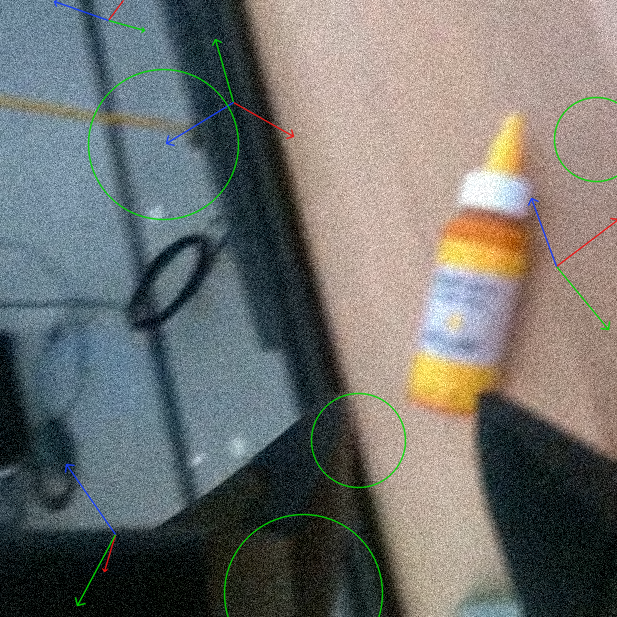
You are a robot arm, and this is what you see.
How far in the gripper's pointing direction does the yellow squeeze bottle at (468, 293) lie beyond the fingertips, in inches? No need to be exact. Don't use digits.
Four inches
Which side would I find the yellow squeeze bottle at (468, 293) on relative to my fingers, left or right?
Right
